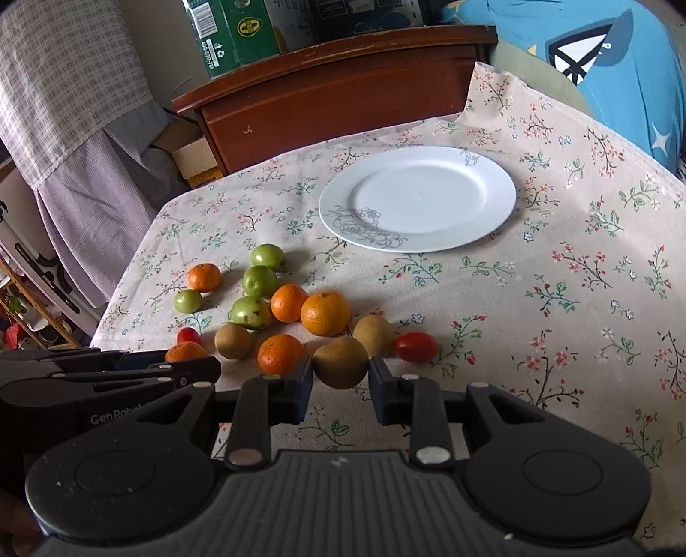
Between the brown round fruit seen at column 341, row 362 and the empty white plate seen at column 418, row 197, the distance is 0.235 m.
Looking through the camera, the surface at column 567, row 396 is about 0.147 m away.
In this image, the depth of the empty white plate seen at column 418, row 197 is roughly 0.317 m.
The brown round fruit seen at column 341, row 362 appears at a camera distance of 0.137 m.
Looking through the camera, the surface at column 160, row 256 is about 0.384 m away.
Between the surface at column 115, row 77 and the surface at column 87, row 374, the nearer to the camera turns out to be the surface at column 87, row 374.
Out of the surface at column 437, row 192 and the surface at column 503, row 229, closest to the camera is the surface at column 503, row 229.
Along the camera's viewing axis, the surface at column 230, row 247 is 0.349 m out.
